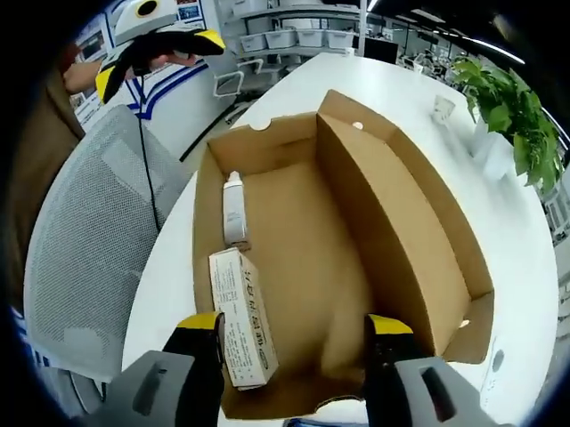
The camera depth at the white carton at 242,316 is 129 mm.
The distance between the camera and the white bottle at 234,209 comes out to 217 mm.
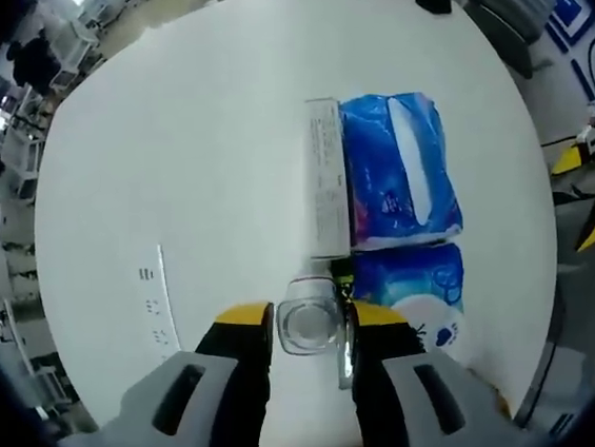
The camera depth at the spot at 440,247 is 154 mm.
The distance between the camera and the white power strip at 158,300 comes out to 225 mm.
